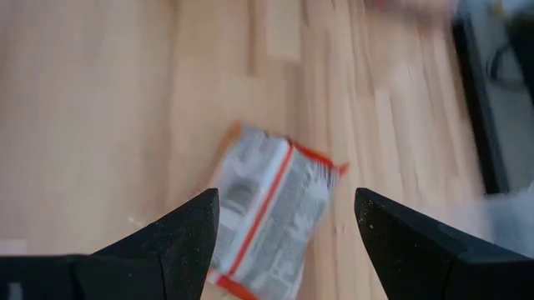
gripper axis vs the packet near (275,179): inside 2.9 cm? Yes or no?
Answer: no
